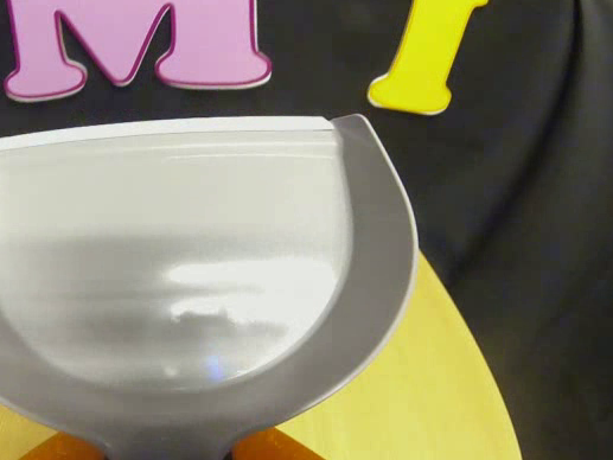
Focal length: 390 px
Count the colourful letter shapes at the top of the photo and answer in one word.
Two
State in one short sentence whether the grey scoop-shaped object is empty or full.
It looks empty.
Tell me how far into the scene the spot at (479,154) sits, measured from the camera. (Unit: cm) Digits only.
63.5
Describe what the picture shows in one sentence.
A shiny grey scoop-like object, resembling a dustpan, is in front of a yellow rounded surface and dark fabric, with colourful letter shapes along the top.
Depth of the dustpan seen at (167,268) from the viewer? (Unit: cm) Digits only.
16.1
